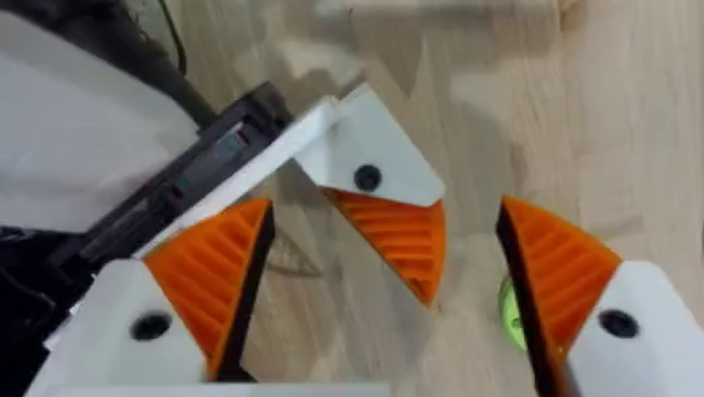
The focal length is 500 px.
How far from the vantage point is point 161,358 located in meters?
0.115

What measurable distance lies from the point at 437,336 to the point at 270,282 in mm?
148

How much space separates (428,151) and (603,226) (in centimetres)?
14.9

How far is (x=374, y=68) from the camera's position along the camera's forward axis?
1.142ft

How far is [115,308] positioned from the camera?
12.8cm

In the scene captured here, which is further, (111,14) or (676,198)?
(676,198)

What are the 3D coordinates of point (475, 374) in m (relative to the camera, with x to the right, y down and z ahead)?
(0.108, 0.153, 0.427)

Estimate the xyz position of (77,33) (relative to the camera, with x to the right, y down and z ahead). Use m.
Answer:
(-0.091, -0.055, 0.169)

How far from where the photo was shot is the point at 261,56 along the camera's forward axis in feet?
1.150

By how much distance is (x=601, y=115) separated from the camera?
0.348 metres

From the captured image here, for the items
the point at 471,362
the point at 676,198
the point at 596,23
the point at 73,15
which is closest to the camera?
the point at 73,15

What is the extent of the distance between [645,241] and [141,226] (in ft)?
1.187

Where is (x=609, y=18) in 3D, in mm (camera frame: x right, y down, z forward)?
(174, -122, 327)

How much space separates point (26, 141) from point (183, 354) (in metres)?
0.068

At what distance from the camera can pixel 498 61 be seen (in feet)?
1.118

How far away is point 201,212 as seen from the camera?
0.598 feet

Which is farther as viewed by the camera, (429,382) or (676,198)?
(429,382)

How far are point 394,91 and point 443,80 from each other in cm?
3.5

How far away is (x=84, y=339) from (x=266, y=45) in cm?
26.8

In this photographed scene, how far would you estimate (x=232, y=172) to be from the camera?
7.03 inches

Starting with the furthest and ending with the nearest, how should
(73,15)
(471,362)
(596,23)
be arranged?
(471,362)
(596,23)
(73,15)

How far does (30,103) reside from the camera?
12.1cm

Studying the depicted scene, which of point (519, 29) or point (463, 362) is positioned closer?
point (519, 29)
